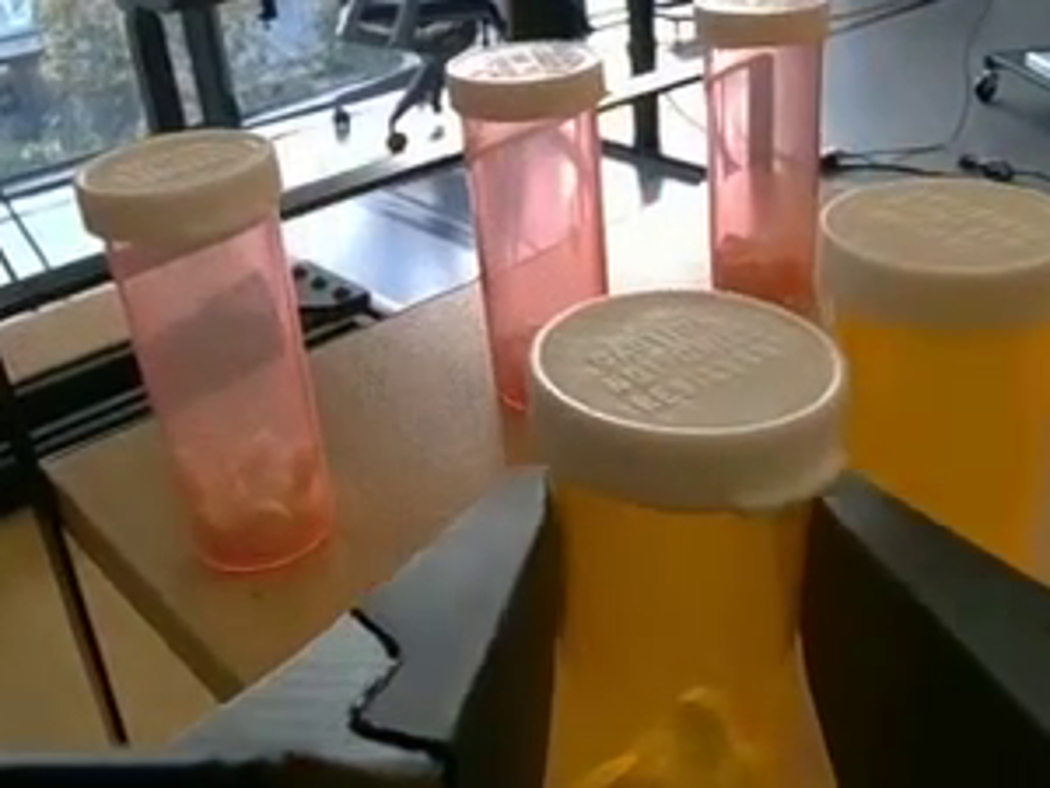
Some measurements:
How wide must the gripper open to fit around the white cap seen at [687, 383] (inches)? roughly 1.0 in
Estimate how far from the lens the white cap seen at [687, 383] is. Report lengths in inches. roughly 3.6 in
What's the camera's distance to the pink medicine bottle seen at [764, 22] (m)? roughly 0.210 m
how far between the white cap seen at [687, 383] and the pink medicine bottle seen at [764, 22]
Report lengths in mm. roughly 135 mm
